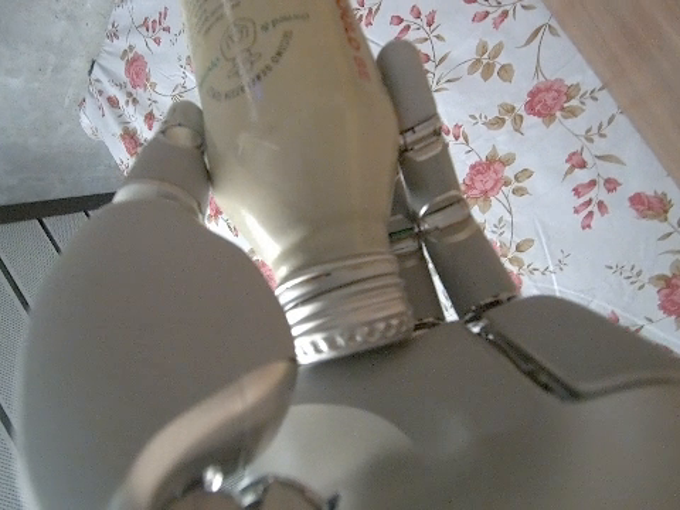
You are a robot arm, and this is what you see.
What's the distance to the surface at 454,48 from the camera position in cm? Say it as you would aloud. Fifty-two centimetres
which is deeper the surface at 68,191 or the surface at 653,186 The surface at 68,191
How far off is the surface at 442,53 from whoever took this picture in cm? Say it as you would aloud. Fifty-two centimetres
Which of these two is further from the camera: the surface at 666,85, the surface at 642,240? The surface at 642,240
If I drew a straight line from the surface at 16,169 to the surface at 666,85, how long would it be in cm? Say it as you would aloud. One hundred sixty-six centimetres
